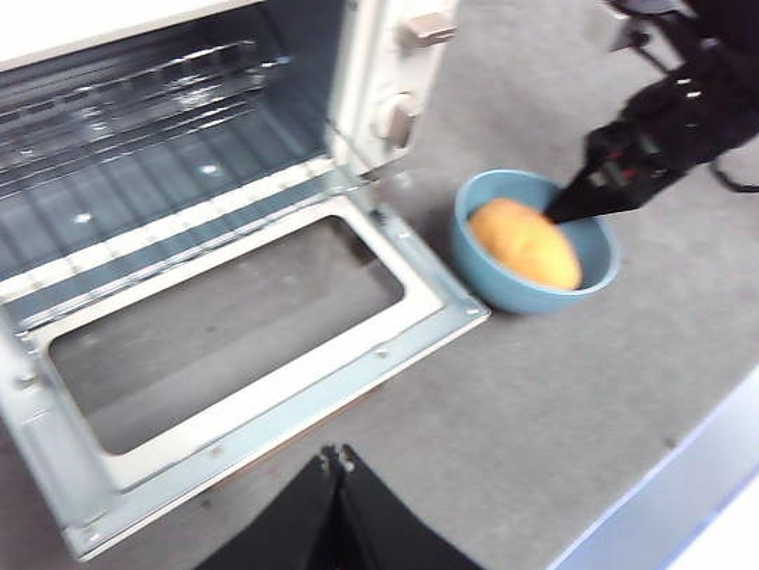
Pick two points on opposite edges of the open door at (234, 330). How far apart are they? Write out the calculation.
True size: about 28.5 cm
Endpoints: (18, 443), (415, 237)
Apparent size = sqrt((415 - 18)^2 + (443 - 237)^2) = 447 px
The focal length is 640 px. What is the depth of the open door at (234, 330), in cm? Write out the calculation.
Distance from the camera = focal length * true size / apparent size = 640 * 28.5 / 447 = 40.8 cm
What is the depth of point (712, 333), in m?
0.508
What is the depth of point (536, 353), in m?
0.475
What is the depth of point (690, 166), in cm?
40.0
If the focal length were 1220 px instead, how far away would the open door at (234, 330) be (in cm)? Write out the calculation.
Distance from the camera = focal length * true size / apparent size = 1220 * 28.5 / 447 = 77.8 cm
